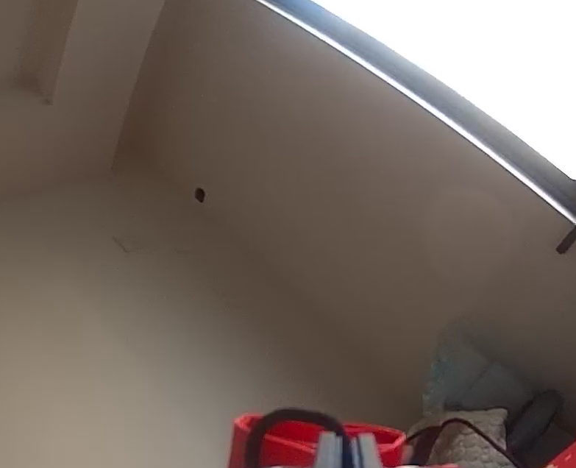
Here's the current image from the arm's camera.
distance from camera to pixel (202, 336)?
About 1.70 meters

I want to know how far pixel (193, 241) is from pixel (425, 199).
About 0.89 meters

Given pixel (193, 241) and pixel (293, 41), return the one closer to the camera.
Pixel (293, 41)

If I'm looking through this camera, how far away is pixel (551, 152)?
About 1.42 meters

